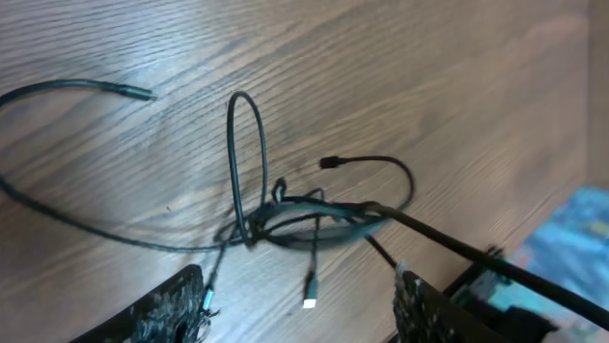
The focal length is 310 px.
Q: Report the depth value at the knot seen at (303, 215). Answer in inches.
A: 15.0 in
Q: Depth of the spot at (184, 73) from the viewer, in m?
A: 0.289 m
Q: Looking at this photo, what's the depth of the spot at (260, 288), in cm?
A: 36.7 cm
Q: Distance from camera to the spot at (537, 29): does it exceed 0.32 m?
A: yes
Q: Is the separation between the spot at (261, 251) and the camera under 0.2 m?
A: no
